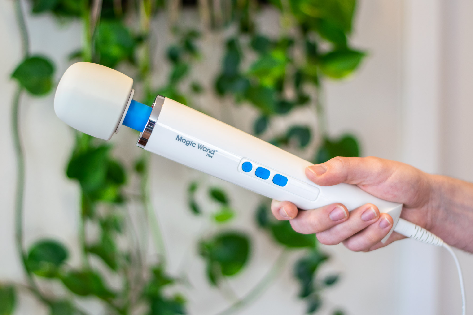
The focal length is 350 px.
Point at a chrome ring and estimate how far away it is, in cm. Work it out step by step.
Pixel: (151, 121)
Endpoints: (140, 147), (161, 95)
Size in pixels = √((161 - 140)² + (147 - 95)²) = 56 px
Real size ≈ 4.6 cm
Distance from the camera = focal length · real size / size in pixels = 350 · 4.6 / 56 = 28.7 cm
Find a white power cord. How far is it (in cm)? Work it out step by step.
Pixel: (431, 240)
Endpoints: (401, 218), (466, 312)
Size in pixels = √((466 - 401)² + (312 - 218)²) = 114 px
Real size ≈ 11.6 cm
Distance from the camera = focal length · real size / size in pixels = 350 · 11.6 / 114 = 35.6 cm
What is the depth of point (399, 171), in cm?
36.1
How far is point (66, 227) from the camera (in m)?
0.503
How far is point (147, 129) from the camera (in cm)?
28.2
